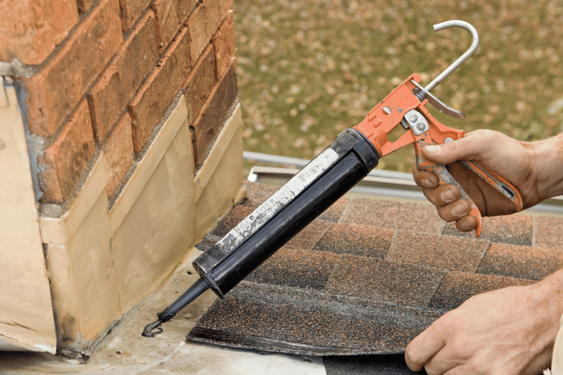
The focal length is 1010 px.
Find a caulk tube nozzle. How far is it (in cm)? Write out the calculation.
Pixel: (176, 307)
Opposite edges: (143, 335), (205, 281)
Size in pixels = √((205 - 143)² + (335 - 281)²) = 82 px
Physical size ≈ 6.9 cm
Distance from the camera = focal length × physical size / size in pixels = 1010 × 6.9 / 82 = 85.0 cm
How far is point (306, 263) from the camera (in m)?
0.955
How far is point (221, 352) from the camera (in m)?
0.809
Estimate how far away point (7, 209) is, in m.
0.723
